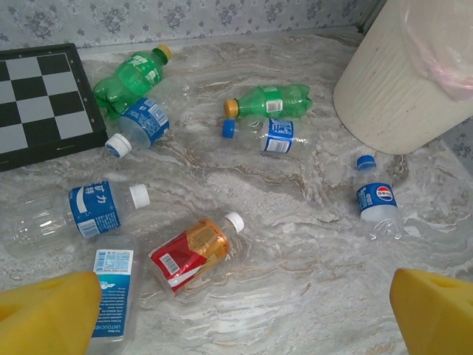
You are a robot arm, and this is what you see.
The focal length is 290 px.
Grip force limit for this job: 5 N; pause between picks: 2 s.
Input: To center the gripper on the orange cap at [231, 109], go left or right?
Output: Left.
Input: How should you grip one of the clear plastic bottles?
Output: Close your jaws gently around its body so the thin plastic doesn't get crushed.
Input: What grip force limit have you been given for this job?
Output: 5 N
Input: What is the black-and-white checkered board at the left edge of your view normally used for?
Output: A checkered board like that is normally used for calibrating a camera or as a visual marker.
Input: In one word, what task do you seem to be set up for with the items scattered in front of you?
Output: Sorting
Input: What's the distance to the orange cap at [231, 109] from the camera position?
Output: 19.2 inches.
